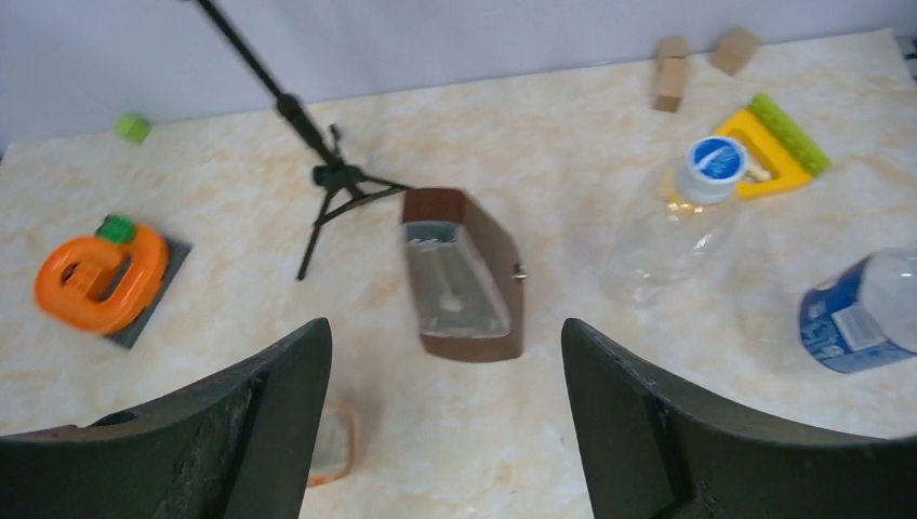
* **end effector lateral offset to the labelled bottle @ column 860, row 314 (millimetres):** 247 to the right
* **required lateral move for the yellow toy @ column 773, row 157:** right
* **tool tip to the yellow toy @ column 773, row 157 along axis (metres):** 0.283
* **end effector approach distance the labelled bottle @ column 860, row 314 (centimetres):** 7.6
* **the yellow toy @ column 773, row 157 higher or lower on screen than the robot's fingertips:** higher
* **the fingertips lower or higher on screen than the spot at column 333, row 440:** higher
